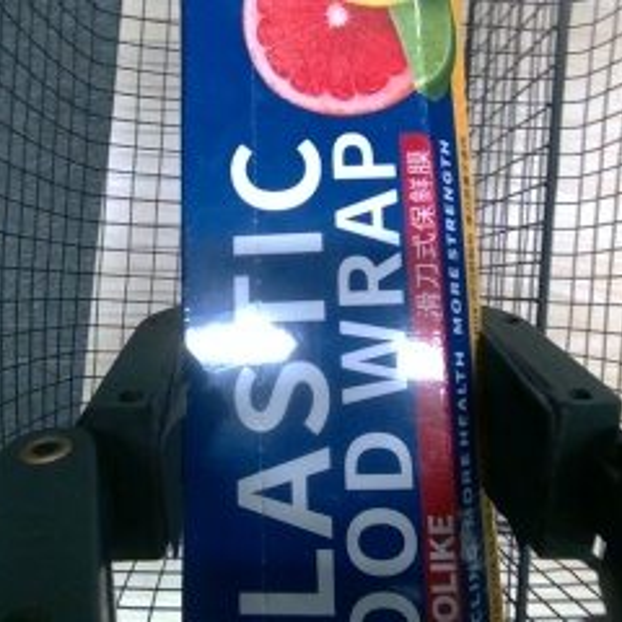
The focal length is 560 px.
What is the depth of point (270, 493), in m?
0.084
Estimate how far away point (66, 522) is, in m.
0.057
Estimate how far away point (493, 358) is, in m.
0.085
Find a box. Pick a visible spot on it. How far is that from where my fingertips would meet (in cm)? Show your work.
Where the fingertips would meet: at (320, 348), depth ≈ 11.4 cm
Box: at (338, 522), depth ≈ 8.3 cm
Ahead = object depth − fingertip depth = 8.3 − 11.4 = -3.1 cm
Right of the fingertips ≈ 0.0 cm
Down from the fingertips ≈ 2.4 cm
Total distance = √(ahead² + right² + down²) = √((-3.1)² + 0.0² + 2.4²) = 3.9 cm
